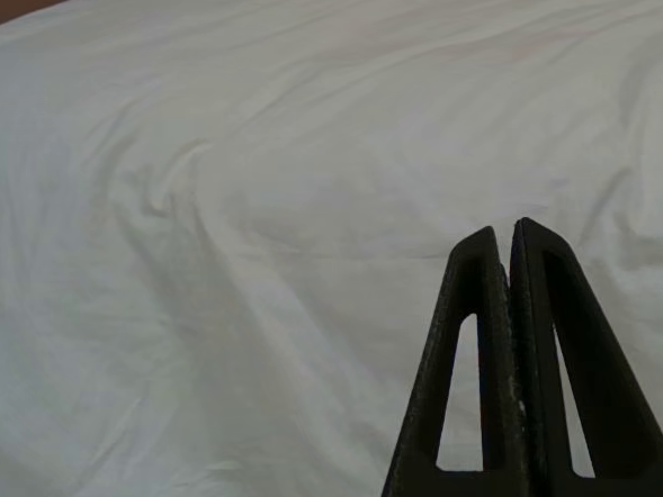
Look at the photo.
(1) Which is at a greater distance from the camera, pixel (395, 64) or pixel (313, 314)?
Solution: pixel (395, 64)
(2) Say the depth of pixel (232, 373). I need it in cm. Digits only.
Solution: 49.4
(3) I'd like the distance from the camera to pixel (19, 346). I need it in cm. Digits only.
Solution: 51.5
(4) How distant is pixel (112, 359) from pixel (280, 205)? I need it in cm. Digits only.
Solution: 15.4
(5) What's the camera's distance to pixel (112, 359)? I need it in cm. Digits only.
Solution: 51.4
